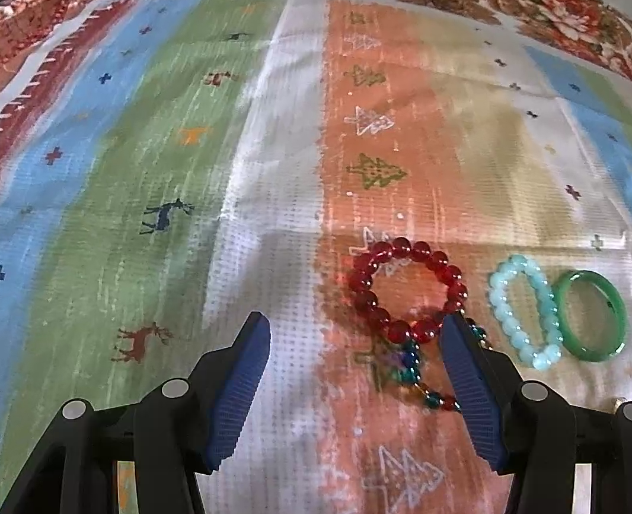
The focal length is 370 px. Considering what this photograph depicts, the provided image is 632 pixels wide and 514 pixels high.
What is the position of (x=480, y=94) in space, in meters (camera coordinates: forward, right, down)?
(0.338, 0.177, -0.176)

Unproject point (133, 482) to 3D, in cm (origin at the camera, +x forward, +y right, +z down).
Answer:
(13.9, -9.4, 11.3)

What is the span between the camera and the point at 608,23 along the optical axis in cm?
52.3

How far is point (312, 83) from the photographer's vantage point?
0.314 meters

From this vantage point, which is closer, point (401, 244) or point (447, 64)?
point (401, 244)

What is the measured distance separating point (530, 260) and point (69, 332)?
1.018 ft

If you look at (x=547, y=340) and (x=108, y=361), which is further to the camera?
(x=547, y=340)

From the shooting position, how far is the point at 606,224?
0.836 feet

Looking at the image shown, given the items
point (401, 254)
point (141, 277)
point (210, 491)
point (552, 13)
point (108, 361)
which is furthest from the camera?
point (552, 13)

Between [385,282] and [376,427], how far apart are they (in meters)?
0.087

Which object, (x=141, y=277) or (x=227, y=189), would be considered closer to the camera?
(x=141, y=277)

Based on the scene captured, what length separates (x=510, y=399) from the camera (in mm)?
71

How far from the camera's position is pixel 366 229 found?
236 millimetres

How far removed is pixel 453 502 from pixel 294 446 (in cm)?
9.0

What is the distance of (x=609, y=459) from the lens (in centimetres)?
5.1

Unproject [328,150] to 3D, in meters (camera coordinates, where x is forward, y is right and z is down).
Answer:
(0.271, 0.009, -0.081)

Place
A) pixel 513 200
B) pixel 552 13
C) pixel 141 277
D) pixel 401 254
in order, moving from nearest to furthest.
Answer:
pixel 141 277 → pixel 401 254 → pixel 513 200 → pixel 552 13

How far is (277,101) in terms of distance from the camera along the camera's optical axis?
29.5cm

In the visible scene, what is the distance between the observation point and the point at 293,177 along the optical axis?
0.253 meters

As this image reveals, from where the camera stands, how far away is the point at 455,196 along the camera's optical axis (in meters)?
0.257

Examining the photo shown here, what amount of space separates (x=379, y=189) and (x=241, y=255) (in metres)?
0.109

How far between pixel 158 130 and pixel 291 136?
0.366ft

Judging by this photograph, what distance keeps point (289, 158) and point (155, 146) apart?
4.20 inches
